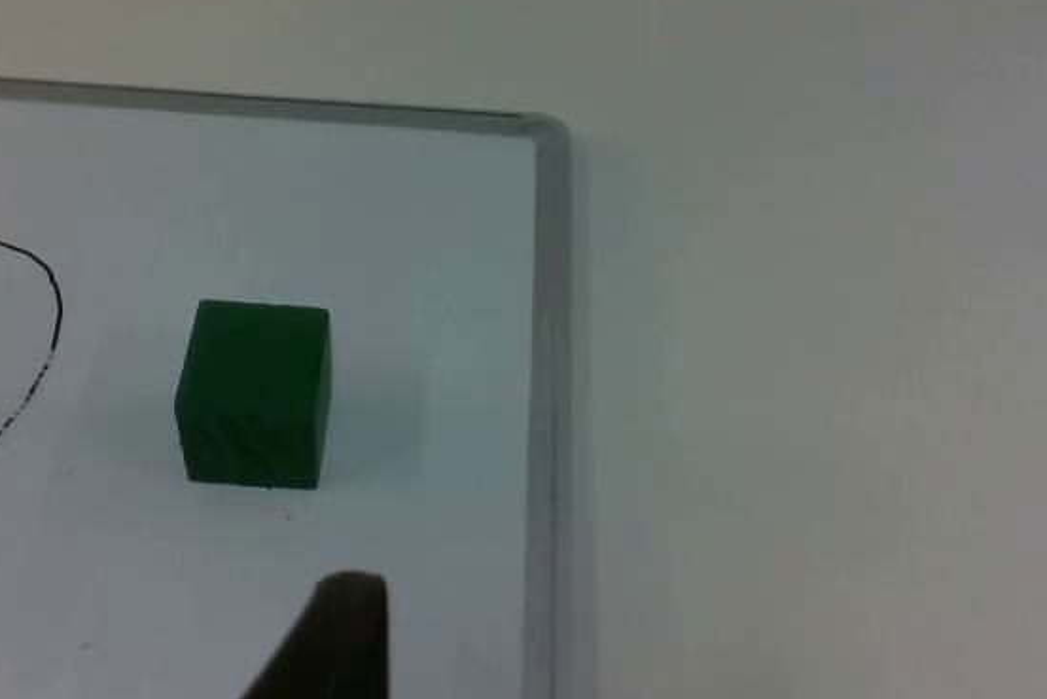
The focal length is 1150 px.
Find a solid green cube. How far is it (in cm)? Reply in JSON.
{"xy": [256, 393], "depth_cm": 39.7}
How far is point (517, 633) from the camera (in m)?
0.40
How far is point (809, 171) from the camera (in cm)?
56.4
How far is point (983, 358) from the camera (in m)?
0.49
